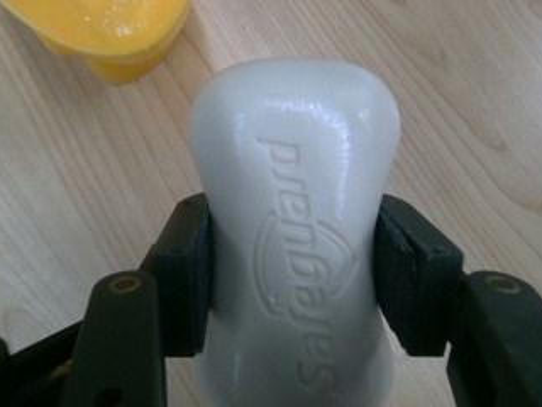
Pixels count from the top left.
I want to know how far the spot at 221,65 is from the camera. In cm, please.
Somewhere near 16.7 centimetres.
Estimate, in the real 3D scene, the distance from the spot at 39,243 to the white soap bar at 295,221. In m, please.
approx 0.130 metres
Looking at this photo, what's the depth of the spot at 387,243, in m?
0.085 metres.
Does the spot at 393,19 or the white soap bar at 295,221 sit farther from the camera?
The farther one is the spot at 393,19.
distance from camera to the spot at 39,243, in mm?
It's 155 millimetres away.
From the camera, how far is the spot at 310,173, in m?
Estimated at 0.079 metres.
